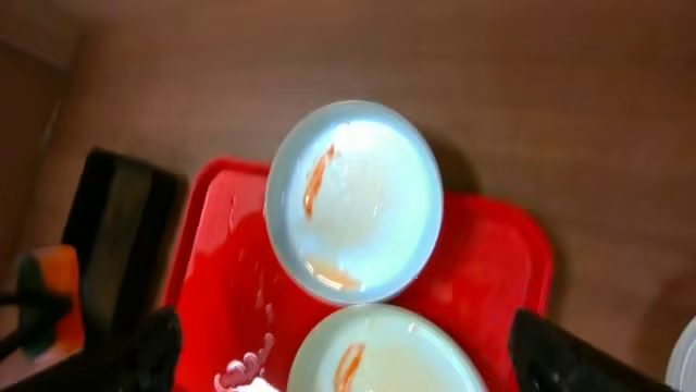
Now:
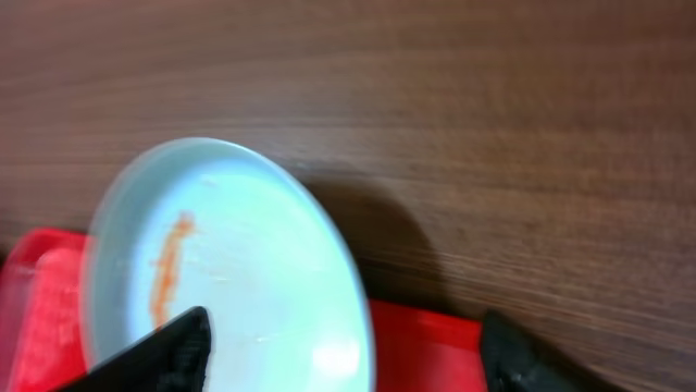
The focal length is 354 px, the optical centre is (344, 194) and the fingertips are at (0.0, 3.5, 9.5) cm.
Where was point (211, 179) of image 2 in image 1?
[349, 128]
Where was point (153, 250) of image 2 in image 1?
[310, 166]
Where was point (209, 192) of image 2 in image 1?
[346, 135]
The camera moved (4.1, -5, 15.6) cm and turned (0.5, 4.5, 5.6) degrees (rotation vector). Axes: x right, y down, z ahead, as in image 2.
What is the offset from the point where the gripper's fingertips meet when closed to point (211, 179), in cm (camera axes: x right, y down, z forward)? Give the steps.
Match in image 1: (349, 128)
Lens distortion: small
Corrected for the turn = (349, 128) rotated by (-0.5, -4.5, -5.6) degrees = (315, 132)
Parallax in x = 315 - 211 = 104 px
Pixels from centre = 315 - 344 = -29 px
Depth = (focal length · move right - pixels from centre · move ahead) / parallax = (354 · 4.1 - (-29) · 15.6) / 104 = (1451.4 - (-452.4)) / 104 = 1903.8 / 104 = 18.3 cm
Right of the camera = (x - centre x) · depth / focal length = (211 - 344) · 18.3 / 354 = -6.9 cm
Down from the camera = (y - centre y) · depth / focal length = (179 - 194) · 18.3 / 354 = -0.8 cm
Offset = (right, down, depth) - fingertips = (-6.9, -0.8, 18.3) - (0.0, 3.5, 9.5) = (-6.9, -4.3, 8.8) cm
If I closed now, would that point be between the fingertips? no
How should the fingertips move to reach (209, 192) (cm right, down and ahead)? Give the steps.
Match in image 1: (346, 135)
Lens distortion: small
Corrected for the turn = (346, 135) rotated by (-0.5, -4.5, -5.6) degrees = (313, 139)
Parallax in x = 313 - 209 = 104 px
Pixels from centre = 313 - 344 = -31 px
Depth = (focal length · move right - pixels from centre · move ahead) / parallax = (354 · 4.1 - (-31) · 15.6) / 104 = (1451.4 - (-483.6)) / 104 = 1935 / 104 = 18.6 cm
Right of the camera = (x - centre x) · depth / focal length = (209 - 344) · 18.6 / 354 = -7.1 cm
Down from the camera = (y - centre y) · depth / focal length = (192 - 194) · 18.6 / 354 = -0.1 cm
Offset = (right, down, depth) - fingertips = (-7.1, -0.1, 18.6) - (0.0, 3.5, 9.5) = (-7.1, -3.6, 9.1) cm
If I closed now, would that point be between the fingertips? no
